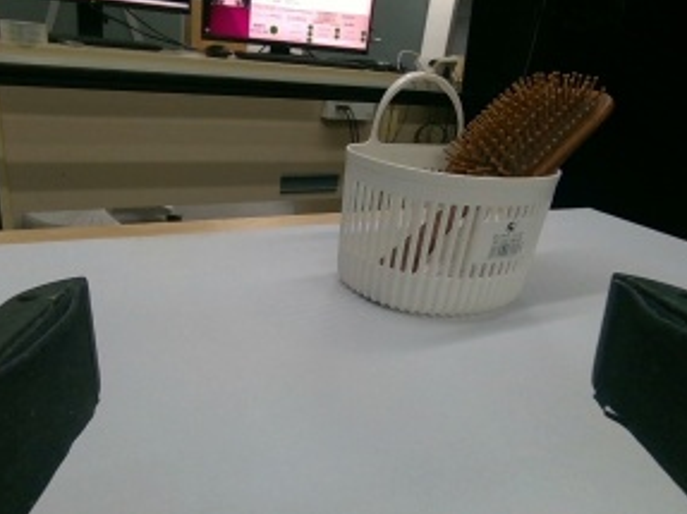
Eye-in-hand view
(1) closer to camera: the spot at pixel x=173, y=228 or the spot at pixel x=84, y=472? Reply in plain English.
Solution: The closer one is the spot at pixel x=84, y=472.
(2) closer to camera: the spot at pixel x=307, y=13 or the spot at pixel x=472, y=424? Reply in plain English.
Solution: The closer one is the spot at pixel x=472, y=424.
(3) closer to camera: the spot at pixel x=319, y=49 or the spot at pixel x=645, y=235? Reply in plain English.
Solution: The closer one is the spot at pixel x=645, y=235.
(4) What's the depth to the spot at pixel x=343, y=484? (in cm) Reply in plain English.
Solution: Close to 21.4 centimetres.
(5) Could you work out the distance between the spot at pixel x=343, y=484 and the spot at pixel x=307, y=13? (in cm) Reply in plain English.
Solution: It comes to 182.9 centimetres.
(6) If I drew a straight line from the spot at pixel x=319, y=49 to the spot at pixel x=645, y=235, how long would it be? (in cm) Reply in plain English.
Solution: It comes to 146.5 centimetres.
